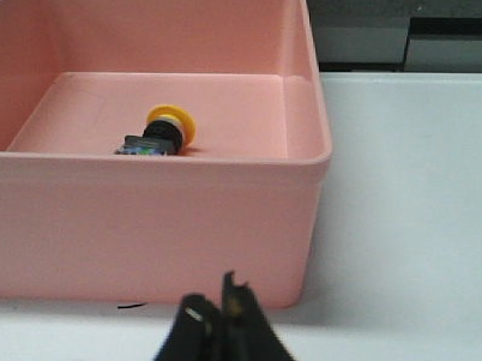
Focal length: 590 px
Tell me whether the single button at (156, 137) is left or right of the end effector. left
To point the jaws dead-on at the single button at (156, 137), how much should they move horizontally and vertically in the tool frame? left 1.7 in, down 2.0 in
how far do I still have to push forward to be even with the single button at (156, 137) about 12.0 in
